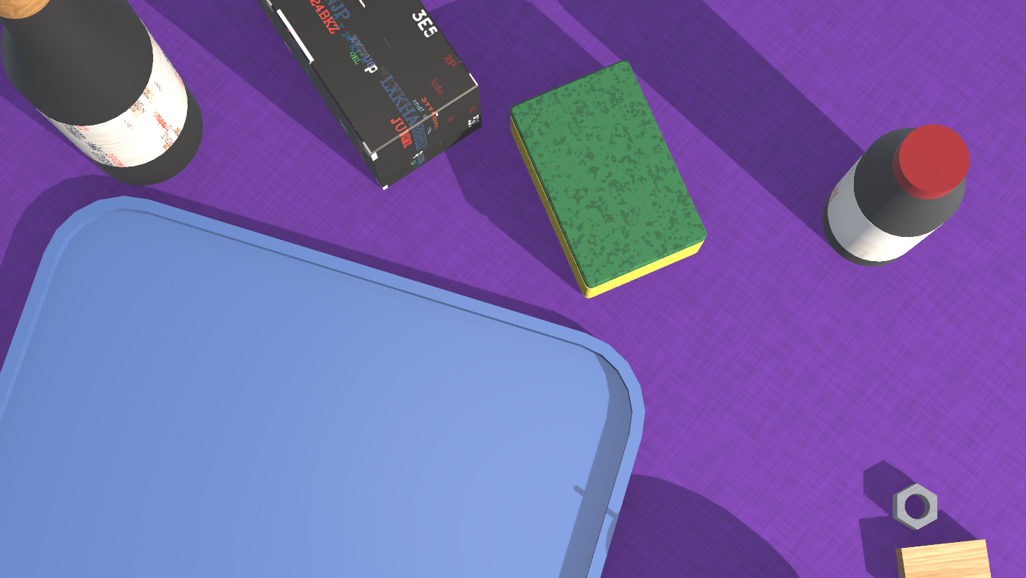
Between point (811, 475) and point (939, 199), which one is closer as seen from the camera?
point (939, 199)

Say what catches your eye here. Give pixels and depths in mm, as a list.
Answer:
- nut [927, 500]: 786 mm

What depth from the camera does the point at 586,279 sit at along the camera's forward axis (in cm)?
77.4

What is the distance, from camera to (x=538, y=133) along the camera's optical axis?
78.6 centimetres

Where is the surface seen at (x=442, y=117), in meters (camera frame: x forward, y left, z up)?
(0.765, 0.033, 0.081)

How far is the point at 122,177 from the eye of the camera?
0.807 m

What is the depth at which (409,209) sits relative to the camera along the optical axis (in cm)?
81.9

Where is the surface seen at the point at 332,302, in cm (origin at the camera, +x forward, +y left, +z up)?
(80.8, 9.0, -0.7)

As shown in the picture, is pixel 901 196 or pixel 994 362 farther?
pixel 994 362

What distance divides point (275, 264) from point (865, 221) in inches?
11.38

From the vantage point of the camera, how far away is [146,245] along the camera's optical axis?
0.813m

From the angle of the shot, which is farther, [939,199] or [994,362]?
[994,362]

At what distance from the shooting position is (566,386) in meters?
0.801

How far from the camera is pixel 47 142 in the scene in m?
0.825

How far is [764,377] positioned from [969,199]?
13.9cm

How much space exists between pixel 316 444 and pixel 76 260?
153 millimetres

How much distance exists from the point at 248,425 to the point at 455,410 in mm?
102

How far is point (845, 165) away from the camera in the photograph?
2.698ft
